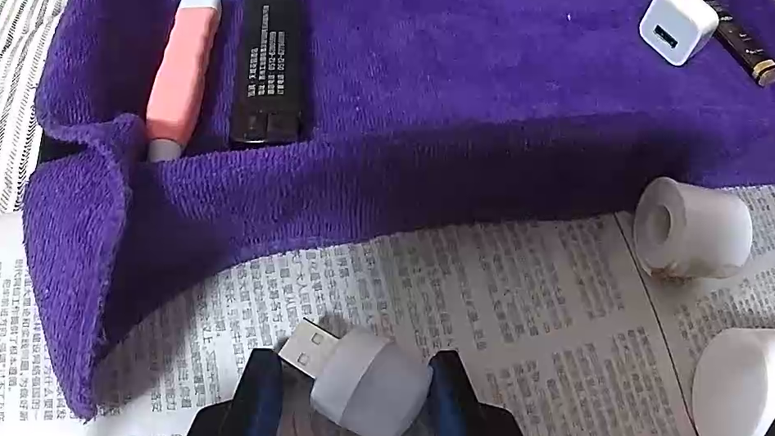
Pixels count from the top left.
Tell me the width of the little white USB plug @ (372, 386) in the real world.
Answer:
My estimate is 2.2 cm.
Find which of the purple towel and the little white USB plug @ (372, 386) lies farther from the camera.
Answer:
I'd go with the purple towel.
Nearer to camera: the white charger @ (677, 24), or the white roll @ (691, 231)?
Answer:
The white roll is nearer the lens.
